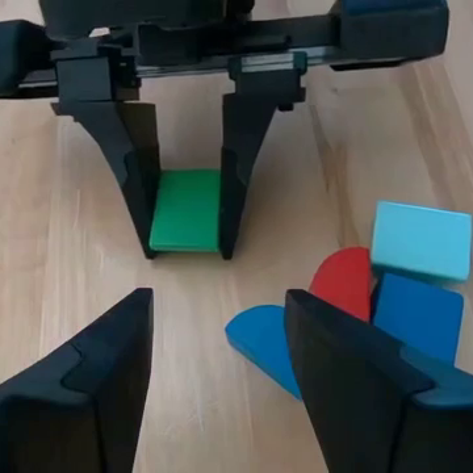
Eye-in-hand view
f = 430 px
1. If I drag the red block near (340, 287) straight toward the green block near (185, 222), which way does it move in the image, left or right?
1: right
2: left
2: left
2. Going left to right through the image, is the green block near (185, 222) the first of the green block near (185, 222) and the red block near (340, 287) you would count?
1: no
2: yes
2: yes
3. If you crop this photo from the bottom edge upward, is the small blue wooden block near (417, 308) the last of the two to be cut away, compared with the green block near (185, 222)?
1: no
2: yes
1: no
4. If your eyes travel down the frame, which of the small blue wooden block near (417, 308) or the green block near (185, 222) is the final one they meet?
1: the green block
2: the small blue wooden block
2: the small blue wooden block
